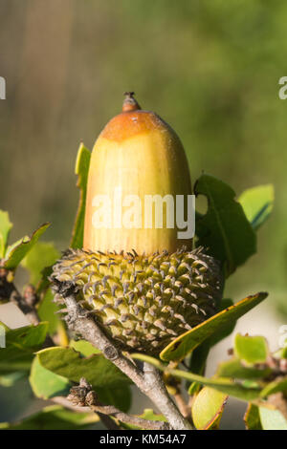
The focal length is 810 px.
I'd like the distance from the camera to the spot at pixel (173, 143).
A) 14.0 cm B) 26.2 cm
A
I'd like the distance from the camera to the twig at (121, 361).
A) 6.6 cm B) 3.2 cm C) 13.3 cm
C
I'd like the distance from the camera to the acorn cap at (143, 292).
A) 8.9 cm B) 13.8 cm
B
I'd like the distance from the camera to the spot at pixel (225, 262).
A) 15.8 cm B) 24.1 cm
A
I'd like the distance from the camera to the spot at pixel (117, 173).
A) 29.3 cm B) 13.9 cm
B
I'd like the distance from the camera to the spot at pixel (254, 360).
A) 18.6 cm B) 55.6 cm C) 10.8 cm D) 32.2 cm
C
